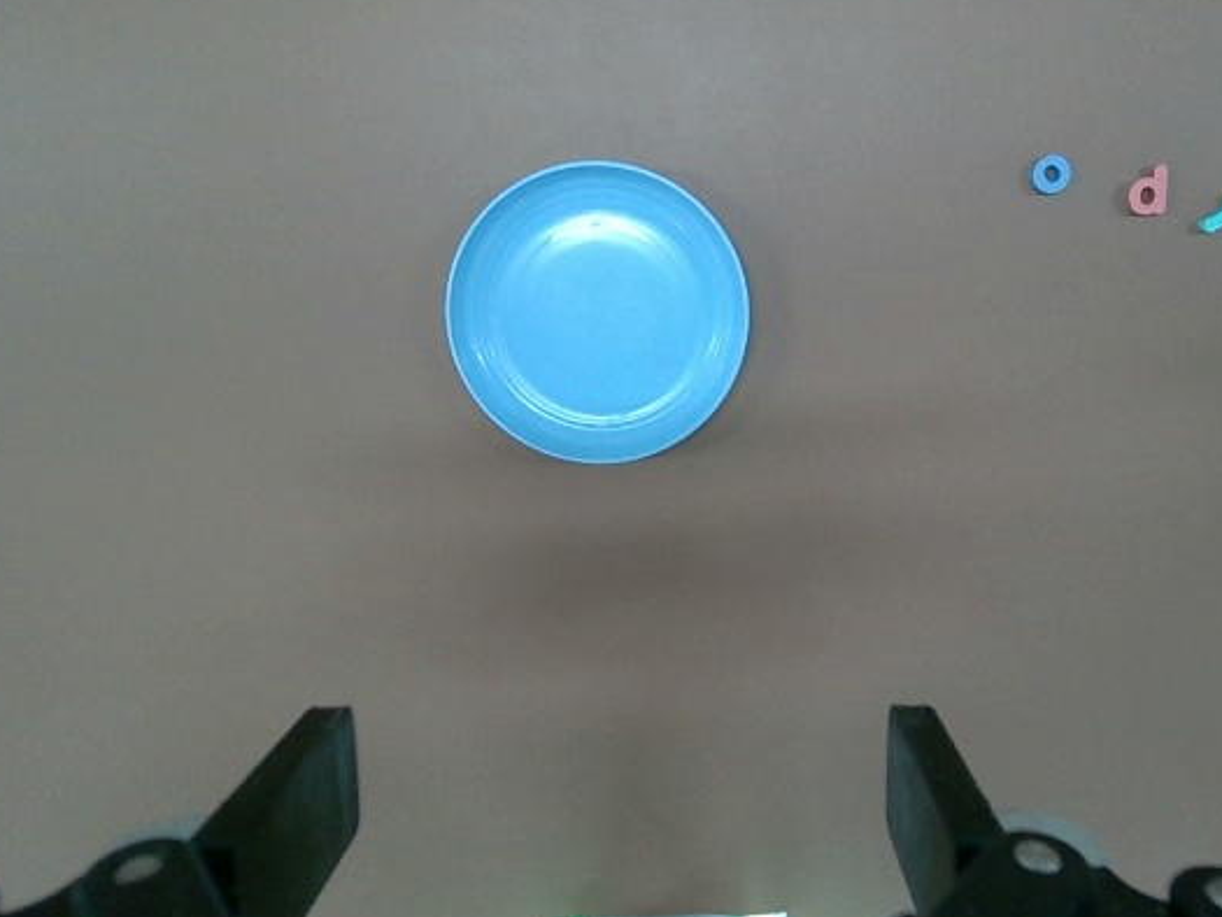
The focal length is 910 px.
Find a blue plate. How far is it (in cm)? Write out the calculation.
Pixel: (594, 282)
Edges: (448, 311), (748, 311)
Apparent size = 748 − 448 = 300 px
Real size ≈ 19.5 cm
Distance = focal length × real size ÷ apparent size = 910 × 19.5 ÷ 300 = 59.1 cm
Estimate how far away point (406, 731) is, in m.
0.662
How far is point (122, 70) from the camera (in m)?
0.576
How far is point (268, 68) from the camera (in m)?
0.577
